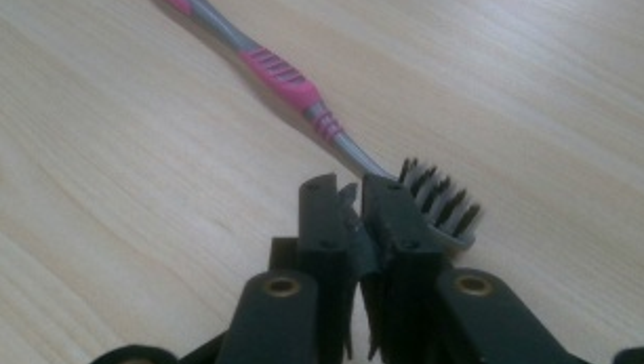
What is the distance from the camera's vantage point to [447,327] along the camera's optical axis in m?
0.065

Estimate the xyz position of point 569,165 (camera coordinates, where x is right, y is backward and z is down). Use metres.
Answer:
(0.086, -0.161, -0.006)

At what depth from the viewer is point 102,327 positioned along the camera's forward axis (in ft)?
0.425

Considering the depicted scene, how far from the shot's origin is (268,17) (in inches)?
7.58

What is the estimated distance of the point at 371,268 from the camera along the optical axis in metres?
0.080

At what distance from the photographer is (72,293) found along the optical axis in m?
0.134

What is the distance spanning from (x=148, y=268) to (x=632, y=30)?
0.695 feet

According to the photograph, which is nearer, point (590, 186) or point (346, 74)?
point (590, 186)

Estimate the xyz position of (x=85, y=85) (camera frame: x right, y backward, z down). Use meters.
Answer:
(-0.091, -0.172, -0.037)

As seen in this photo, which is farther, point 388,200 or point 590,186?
point 590,186

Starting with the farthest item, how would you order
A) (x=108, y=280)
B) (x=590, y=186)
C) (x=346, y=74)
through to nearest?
(x=346, y=74) > (x=590, y=186) > (x=108, y=280)

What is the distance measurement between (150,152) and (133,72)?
3.9cm

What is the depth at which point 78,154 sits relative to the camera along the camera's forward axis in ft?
0.516

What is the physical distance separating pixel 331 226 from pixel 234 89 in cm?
10.7

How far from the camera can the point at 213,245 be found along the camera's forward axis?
0.143m

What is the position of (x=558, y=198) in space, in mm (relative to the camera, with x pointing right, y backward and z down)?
(79, -154, 6)

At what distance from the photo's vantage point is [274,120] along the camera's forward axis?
16.7cm

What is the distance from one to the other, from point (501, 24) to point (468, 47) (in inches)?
0.85

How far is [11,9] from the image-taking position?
0.191 metres

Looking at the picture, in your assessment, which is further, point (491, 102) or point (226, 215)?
point (491, 102)

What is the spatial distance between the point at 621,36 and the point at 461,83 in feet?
0.248

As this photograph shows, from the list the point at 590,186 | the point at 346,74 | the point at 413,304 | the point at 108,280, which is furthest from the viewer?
the point at 346,74

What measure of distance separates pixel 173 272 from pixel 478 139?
11.3 centimetres
